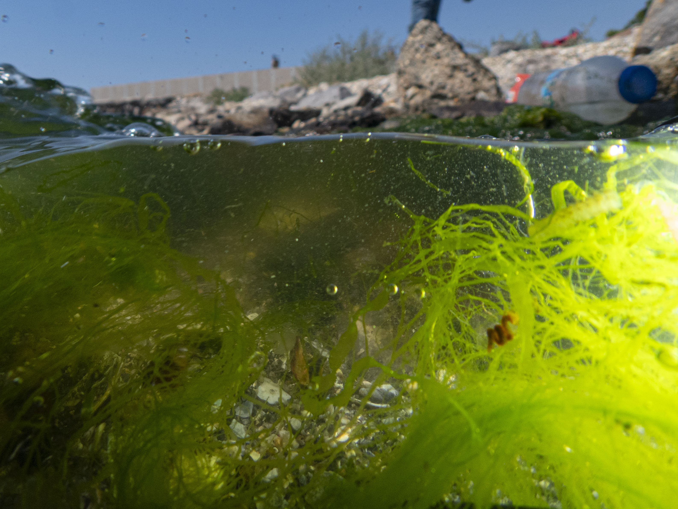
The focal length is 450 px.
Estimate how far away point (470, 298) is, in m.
0.400
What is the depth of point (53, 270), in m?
0.403
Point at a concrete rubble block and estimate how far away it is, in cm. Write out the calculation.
Pixel: (441, 71)
Endpoints: (400, 52), (500, 98)
Size in the image = √((500 - 400)² + (98 - 52)²) = 110 px
Actual size ≈ 36.0 cm
Distance from the camera = focal length · actual size / size in the image = 450 · 36.0 / 110 = 147.3 cm
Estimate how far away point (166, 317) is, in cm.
40.4
